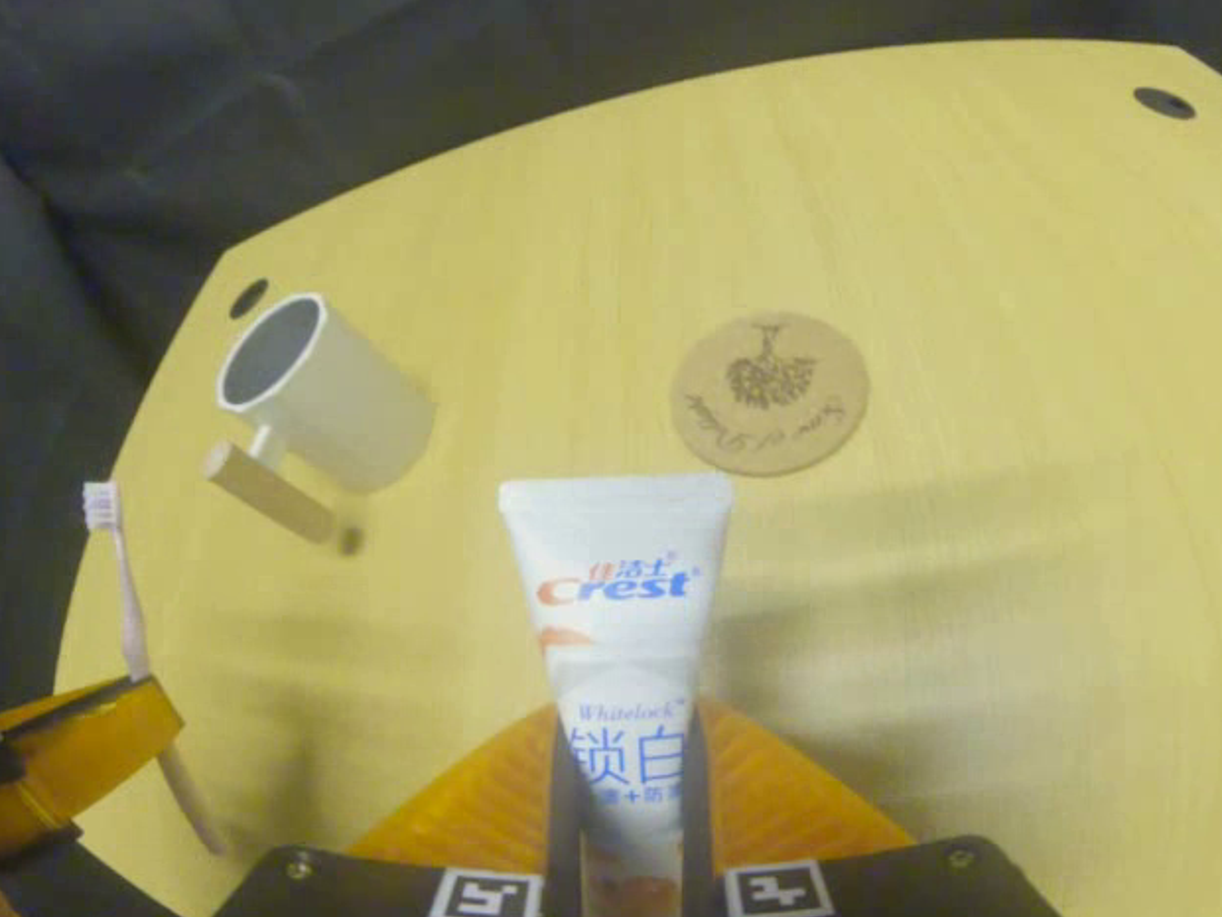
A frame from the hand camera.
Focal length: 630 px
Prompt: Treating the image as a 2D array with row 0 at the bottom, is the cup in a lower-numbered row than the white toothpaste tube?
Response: no

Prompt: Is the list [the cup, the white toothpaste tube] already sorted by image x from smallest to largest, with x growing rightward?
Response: yes

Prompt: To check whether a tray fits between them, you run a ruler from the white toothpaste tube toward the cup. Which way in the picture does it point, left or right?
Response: left

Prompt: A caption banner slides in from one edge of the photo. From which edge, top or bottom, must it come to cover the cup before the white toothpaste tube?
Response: top

